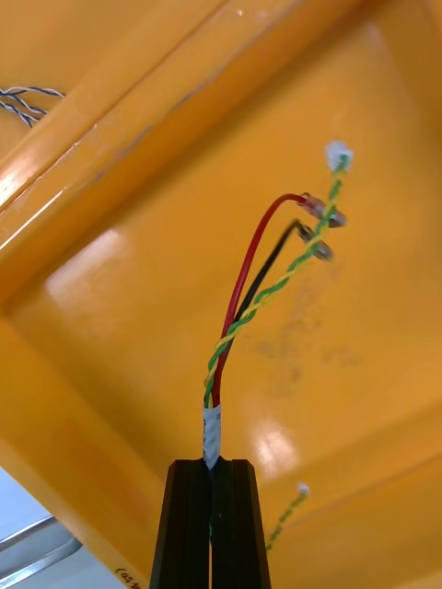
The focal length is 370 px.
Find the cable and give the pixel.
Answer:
[230, 316]

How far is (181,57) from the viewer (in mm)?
134

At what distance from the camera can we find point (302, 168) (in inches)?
7.96

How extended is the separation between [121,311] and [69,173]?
0.356ft

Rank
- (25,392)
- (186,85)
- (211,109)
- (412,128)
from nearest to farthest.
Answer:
(186,85) → (211,109) → (412,128) → (25,392)

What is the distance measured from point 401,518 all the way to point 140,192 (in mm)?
267

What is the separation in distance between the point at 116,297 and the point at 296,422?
0.492ft

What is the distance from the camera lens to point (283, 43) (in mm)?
152

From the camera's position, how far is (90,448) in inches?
9.74

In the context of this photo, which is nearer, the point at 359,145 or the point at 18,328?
the point at 359,145

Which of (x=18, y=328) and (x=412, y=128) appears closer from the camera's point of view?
(x=412, y=128)

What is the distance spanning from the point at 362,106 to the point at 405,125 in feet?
0.083

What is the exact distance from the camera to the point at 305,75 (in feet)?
0.617

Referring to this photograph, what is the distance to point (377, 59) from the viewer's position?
183 mm

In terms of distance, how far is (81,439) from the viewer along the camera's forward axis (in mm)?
245

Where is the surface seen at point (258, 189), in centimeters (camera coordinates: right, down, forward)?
(2.6, -6.0, 20.8)

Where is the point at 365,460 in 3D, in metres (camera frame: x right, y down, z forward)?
(0.108, 0.119, 0.257)

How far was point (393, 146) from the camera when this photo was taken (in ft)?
0.639
